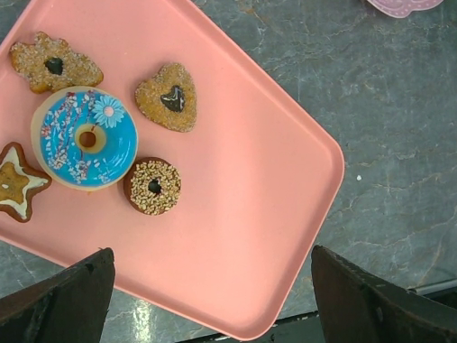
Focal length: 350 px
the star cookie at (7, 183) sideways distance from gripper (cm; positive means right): -13.0
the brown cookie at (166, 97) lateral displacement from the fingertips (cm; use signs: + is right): -3.6
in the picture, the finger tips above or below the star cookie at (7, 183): below
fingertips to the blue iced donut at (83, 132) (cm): 13.6
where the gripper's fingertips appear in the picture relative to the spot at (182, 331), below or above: above
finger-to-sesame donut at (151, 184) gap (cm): 13.9
